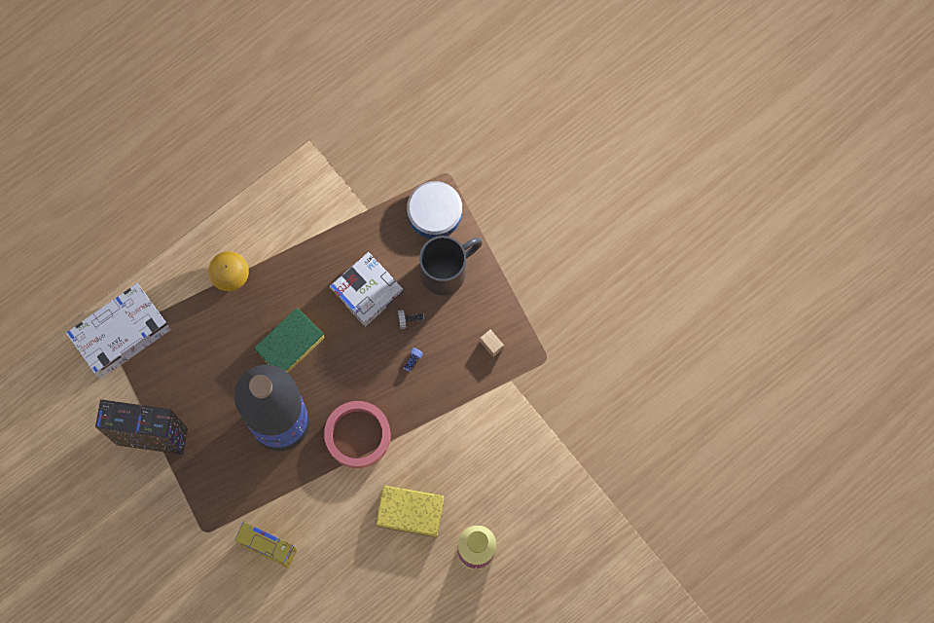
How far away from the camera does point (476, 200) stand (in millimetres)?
3503

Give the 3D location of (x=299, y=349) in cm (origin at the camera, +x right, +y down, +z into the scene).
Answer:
(-25.4, 5.8, 277.7)

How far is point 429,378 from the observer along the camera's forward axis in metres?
2.799

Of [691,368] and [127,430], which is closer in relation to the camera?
[127,430]

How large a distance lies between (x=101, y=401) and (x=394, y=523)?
467 mm

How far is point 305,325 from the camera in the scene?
278.6 centimetres

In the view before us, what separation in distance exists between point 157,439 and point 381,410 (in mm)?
351

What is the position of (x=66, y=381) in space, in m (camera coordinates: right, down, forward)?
(-0.609, 0.106, 2.792)

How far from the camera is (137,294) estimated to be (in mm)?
2769

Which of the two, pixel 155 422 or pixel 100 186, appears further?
pixel 100 186

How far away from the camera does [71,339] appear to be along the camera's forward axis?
275.3cm

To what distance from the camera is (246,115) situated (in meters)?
3.534

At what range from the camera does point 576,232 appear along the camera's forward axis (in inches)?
137.45

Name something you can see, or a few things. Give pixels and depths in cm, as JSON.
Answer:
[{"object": "sponge", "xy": [410, 511], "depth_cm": 273.0}, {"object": "box", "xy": [266, 544], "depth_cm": 265.6}]

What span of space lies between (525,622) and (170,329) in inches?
27.48

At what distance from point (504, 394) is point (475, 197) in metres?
0.789

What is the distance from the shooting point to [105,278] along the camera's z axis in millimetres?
3460

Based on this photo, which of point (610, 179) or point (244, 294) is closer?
point (244, 294)
